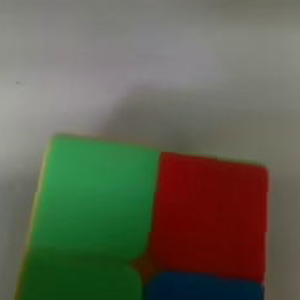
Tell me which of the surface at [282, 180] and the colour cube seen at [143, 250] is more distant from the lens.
the surface at [282, 180]
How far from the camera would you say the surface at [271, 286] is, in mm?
142 millimetres
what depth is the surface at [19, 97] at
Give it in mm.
148 millimetres
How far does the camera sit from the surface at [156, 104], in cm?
15 centimetres
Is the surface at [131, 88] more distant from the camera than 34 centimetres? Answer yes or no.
no
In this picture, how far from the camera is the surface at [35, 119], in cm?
15 centimetres
